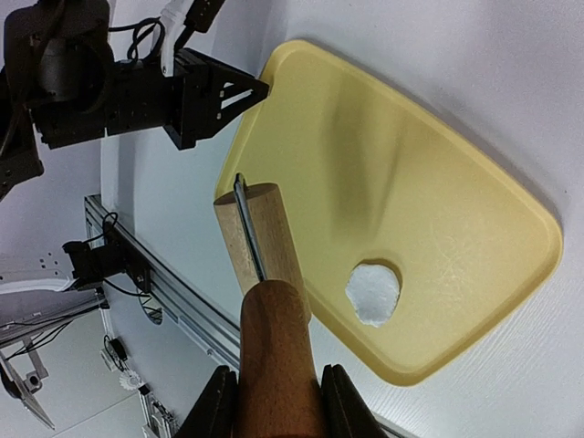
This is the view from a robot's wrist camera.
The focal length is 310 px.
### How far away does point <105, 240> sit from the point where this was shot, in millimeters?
Roughly 617 mm

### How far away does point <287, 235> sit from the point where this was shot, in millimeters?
Roughly 176 mm

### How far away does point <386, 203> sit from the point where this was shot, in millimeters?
Roughly 254 mm

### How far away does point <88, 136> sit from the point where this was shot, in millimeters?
Roughly 200 mm

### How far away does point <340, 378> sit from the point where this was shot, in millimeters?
Roughly 82 mm

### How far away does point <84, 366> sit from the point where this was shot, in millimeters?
Roughly 1017 mm

